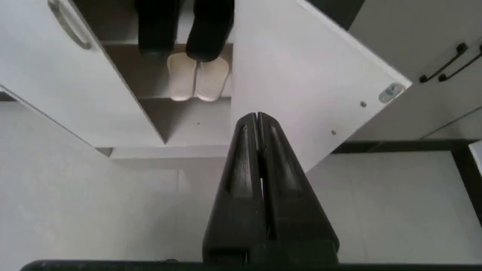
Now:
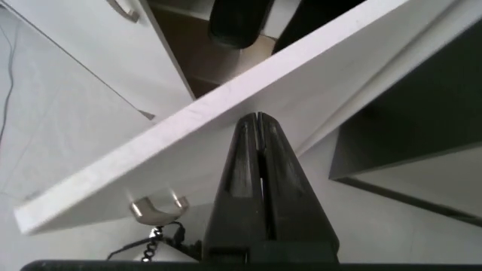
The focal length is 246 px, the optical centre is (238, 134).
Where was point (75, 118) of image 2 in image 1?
[32, 178]
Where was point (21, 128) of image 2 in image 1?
out of view
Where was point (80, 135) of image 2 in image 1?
[41, 192]
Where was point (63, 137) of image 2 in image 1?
[23, 199]
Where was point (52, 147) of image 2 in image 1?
[12, 213]
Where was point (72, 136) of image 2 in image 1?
[33, 195]
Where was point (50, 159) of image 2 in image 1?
[13, 224]
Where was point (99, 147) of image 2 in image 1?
[64, 196]
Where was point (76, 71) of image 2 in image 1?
[23, 136]
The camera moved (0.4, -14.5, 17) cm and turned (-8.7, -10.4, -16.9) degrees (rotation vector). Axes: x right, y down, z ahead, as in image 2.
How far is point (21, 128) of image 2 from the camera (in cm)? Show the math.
In image 1: out of view, so can't triangulate
Depth by eye ~ 100.8 cm
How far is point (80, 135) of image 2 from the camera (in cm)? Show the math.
In image 1: (41, 192)
Lens distortion: small
With the camera's turn undone = (41, 192) rotated by (8.7, 10.4, 16.9) degrees = (104, 104)
Shift in y = 104 - 135 = -31 px
Pixels from centre = 104 - 134 = -30 px
Depth = (focal length * move down - pixels from centre * move ahead) / shift = (246 * (-14.5) - (-30) * 17) / (-31) = (-3567 - (-510)) / (-31) = -3057 / (-31) = 98.6 cm
